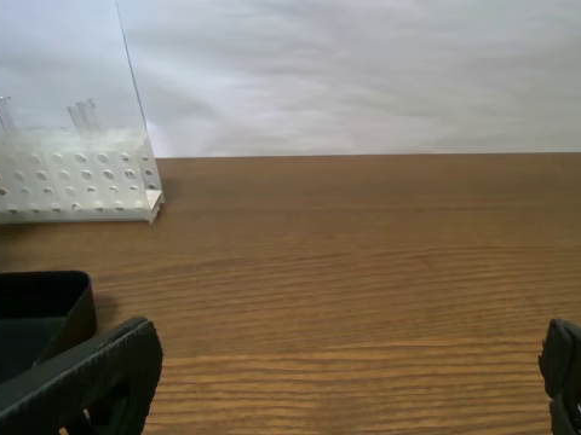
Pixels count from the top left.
- Lateral offset direction of the black tray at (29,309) relative to the TCP: left or right?
A: left
B: right
- A
- How far must the end effector move forward until its tips are level with the black tray?
A: 17.4 centimeters
B: 156.8 centimeters
C: 36.2 centimeters
D: 75.4 centimeters
- A
